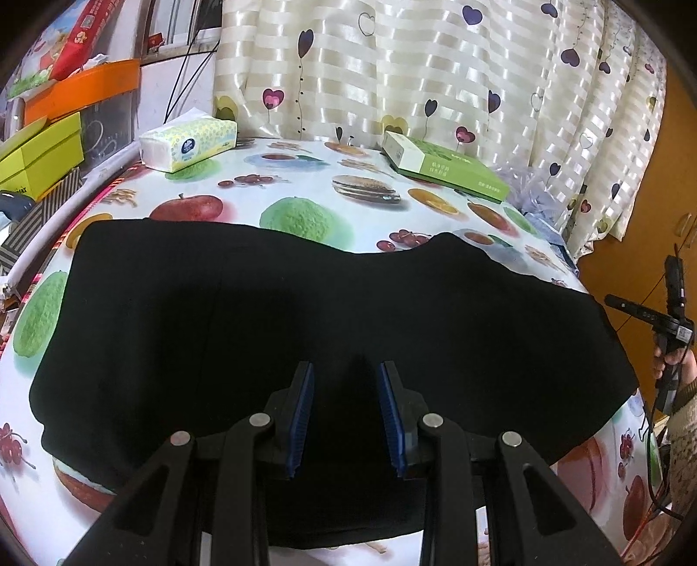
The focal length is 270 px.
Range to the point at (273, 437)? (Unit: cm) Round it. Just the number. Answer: 7
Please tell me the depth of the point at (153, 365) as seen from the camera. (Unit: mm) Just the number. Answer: 108
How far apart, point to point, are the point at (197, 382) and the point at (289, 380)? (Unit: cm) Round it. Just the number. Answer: 5
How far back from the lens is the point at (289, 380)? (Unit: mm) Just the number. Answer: 124
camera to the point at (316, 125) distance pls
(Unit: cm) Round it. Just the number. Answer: 43
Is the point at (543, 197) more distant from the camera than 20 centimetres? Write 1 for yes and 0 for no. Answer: 1
